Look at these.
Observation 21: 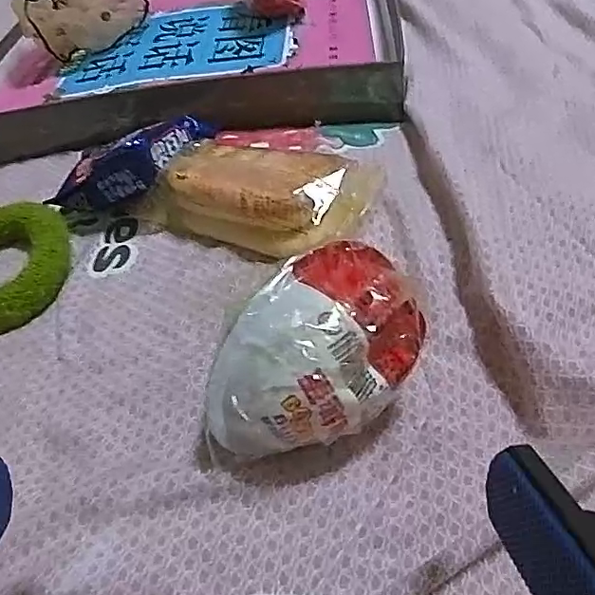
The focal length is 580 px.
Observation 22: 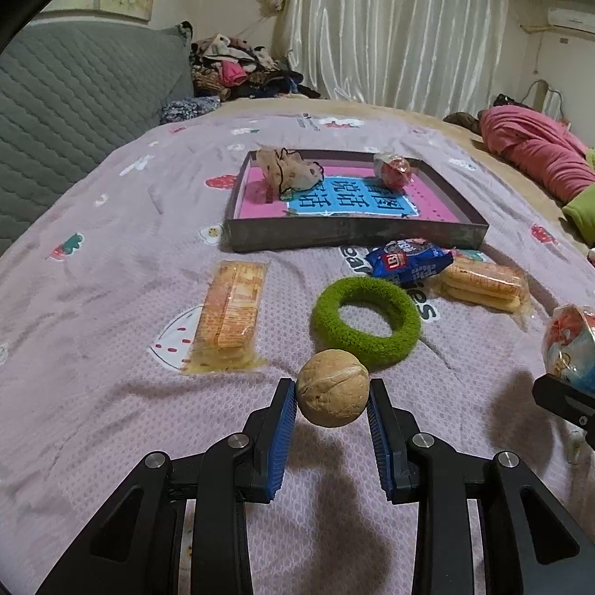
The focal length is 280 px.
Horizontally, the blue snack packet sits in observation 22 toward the right.
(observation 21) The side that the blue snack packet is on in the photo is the left.
